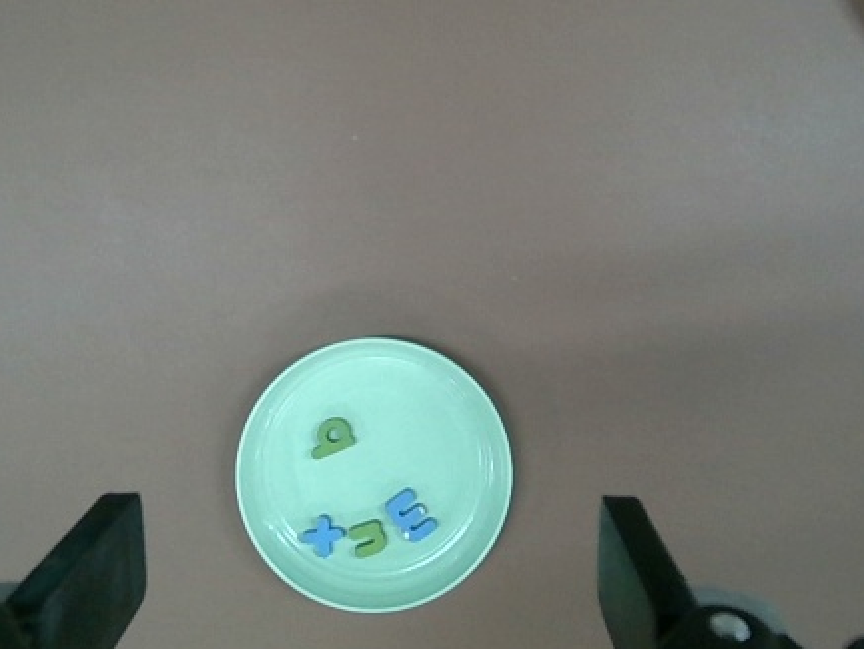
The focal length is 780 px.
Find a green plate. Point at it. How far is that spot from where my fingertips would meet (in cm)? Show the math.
Where the fingertips would meet: pixel (370, 540), depth ≈ 16.4 cm
Green plate: pixel (376, 450), depth ≈ 58.3 cm
Ahead = object depth - fingertip depth = 58.3 - 16.4 = 41.9 cm
Right of the fingertips ≈ -2.2 cm
Down from the fingertips ≈ 9.0 cm
Straight-line distance = sqrt(ahead^2 + right^2 + down^2) = sqrt(41.9^2 + (-2.2)^2 + 9.0^2) = 42.9 cm
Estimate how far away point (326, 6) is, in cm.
59.1
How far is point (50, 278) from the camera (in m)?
0.583
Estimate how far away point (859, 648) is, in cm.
10.0
